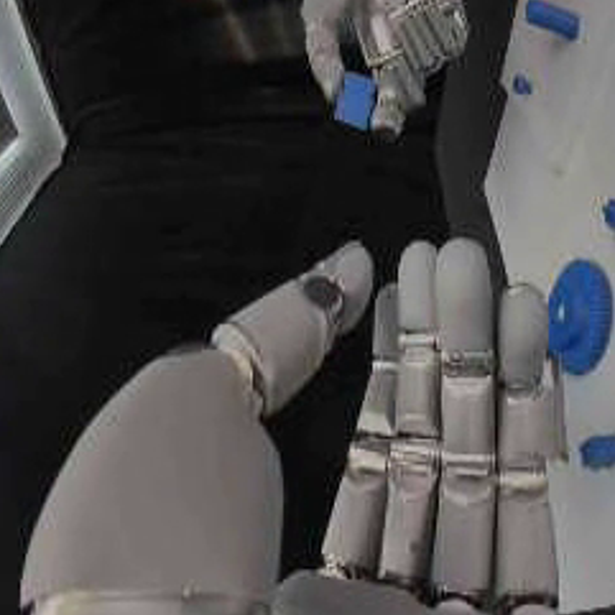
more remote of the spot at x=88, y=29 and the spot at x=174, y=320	the spot at x=88, y=29
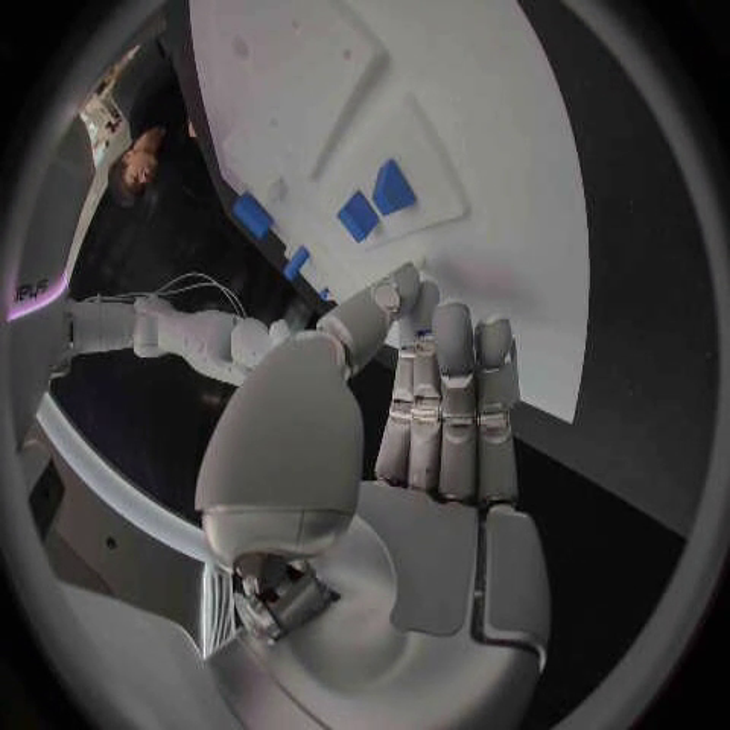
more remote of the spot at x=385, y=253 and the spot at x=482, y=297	the spot at x=385, y=253
